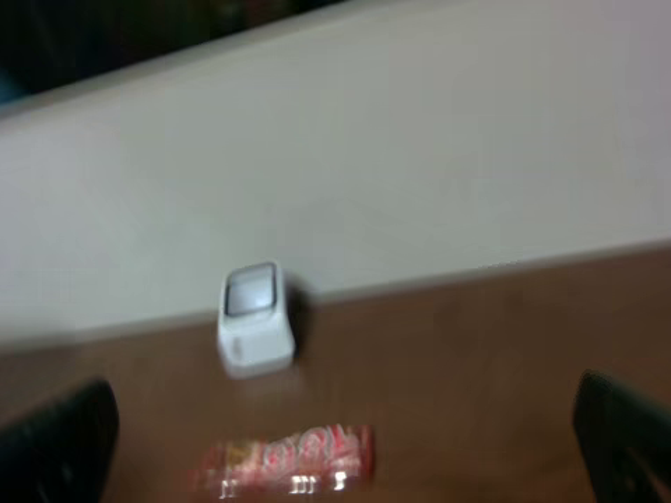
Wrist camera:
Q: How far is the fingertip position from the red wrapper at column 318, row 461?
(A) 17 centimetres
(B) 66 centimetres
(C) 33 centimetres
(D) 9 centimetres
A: (C) 33 centimetres
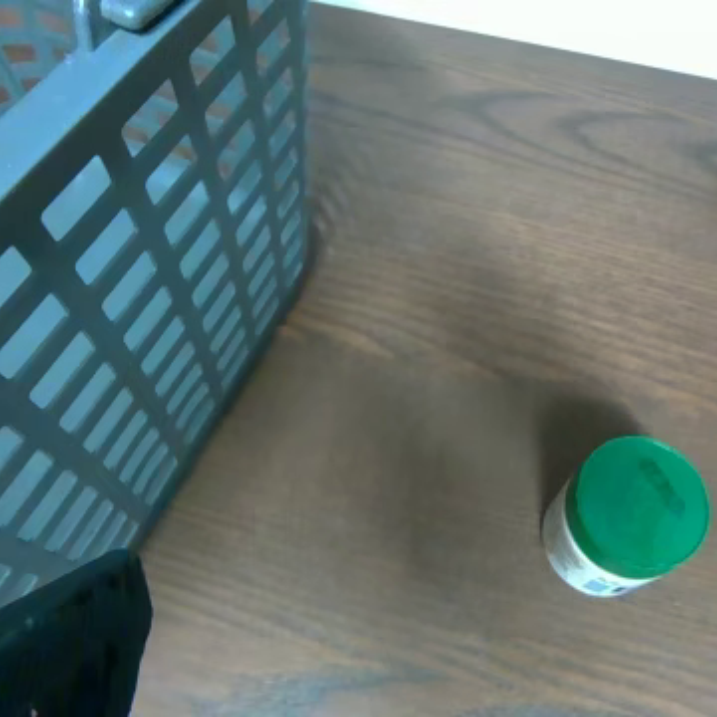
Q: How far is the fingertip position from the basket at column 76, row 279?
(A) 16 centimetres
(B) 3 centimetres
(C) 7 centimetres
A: (A) 16 centimetres
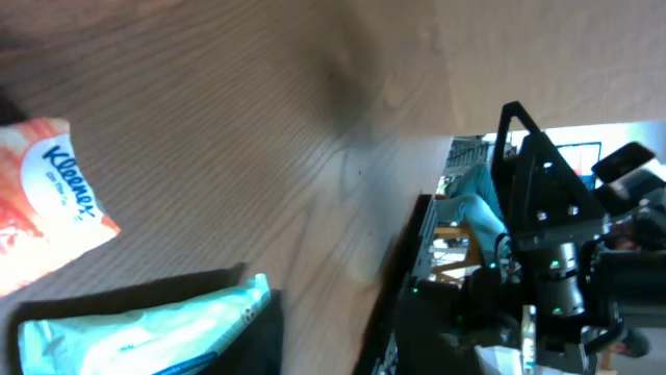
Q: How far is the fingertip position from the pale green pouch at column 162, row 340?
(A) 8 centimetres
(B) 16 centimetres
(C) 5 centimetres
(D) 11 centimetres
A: (D) 11 centimetres
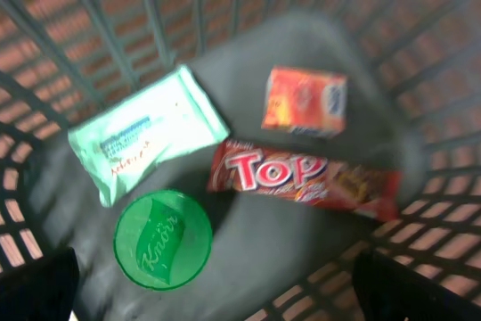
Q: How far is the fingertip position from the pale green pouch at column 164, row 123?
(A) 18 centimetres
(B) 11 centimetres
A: (A) 18 centimetres
